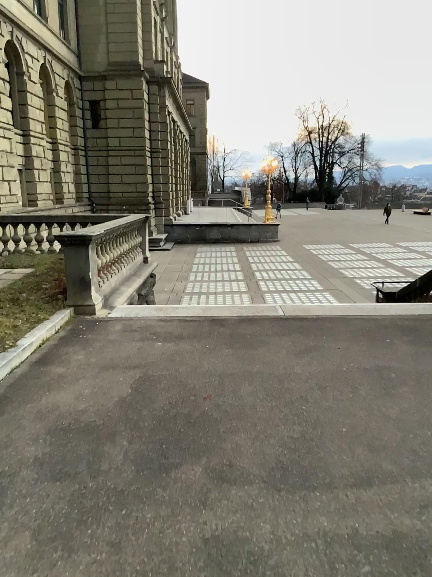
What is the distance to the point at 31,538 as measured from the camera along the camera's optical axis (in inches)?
86.8

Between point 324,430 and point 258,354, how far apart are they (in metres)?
1.58

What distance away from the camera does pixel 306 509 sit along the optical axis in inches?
95.7

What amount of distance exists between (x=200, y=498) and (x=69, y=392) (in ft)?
5.67

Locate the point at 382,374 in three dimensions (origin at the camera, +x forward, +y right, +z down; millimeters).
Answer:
(4184, 1467, 805)

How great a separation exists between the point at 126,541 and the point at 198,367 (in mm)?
2245

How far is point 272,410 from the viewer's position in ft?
11.6

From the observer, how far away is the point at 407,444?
3039 mm

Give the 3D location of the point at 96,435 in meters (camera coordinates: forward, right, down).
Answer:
(3.16, -0.78, 1.01)

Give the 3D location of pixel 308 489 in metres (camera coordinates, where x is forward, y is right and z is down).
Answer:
(2.59, 0.51, 1.12)

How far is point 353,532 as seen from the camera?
89.4 inches

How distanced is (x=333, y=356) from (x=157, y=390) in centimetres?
180

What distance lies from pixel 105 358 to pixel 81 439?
1508 mm

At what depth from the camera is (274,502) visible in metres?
2.48

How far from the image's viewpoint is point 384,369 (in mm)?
4289

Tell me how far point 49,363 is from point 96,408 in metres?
1.11

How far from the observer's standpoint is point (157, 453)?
9.64 ft

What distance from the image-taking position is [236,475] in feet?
8.89
